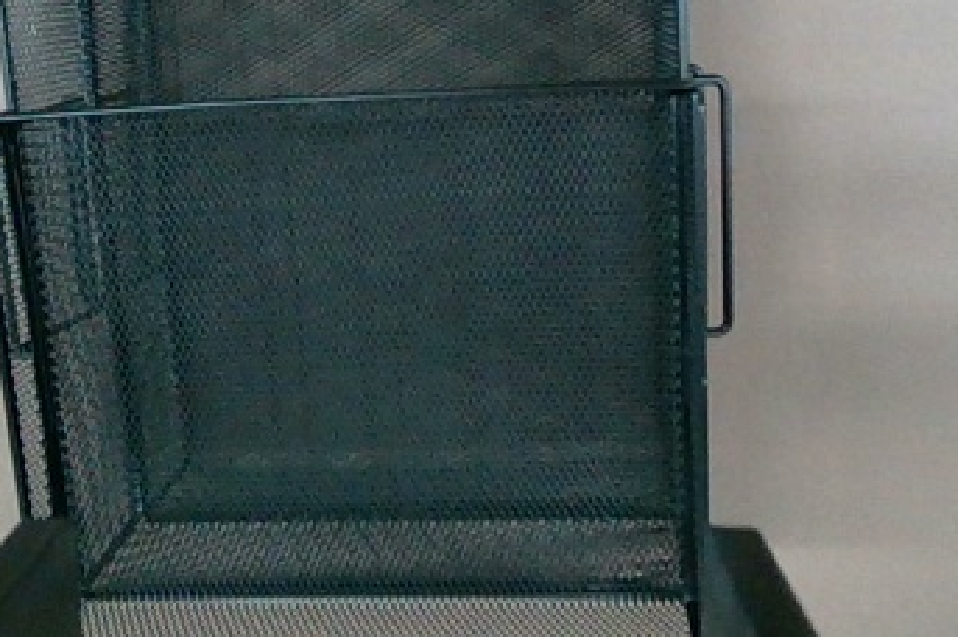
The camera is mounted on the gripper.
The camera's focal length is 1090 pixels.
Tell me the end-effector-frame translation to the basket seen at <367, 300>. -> In the end effector's own frame, reaching the basket seen at <367, 300> takes a move of 1.4 inches to the left, 1.8 inches down and 13.6 inches forward.
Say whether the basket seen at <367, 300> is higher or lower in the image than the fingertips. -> The basket seen at <367, 300> is higher in the image.
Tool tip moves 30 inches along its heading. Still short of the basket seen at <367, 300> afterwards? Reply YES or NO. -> NO
